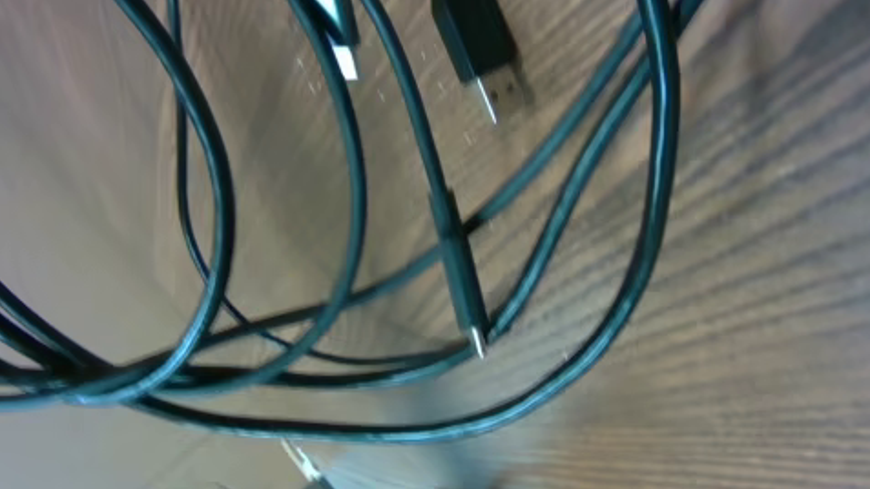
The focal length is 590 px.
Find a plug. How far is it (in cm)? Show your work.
Location: (489, 31)
Edge pixels: (451, 60), (509, 35)
Apparent size = √((509 − 451)² + (60 − 35)²) = 63 px
Real size ≈ 1.8 cm
Depth = focal length × real size / apparent size = 590 × 1.8 / 63 = 16.9 cm
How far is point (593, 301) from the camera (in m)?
0.211
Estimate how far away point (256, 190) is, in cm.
36.2
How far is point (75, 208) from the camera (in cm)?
83.7
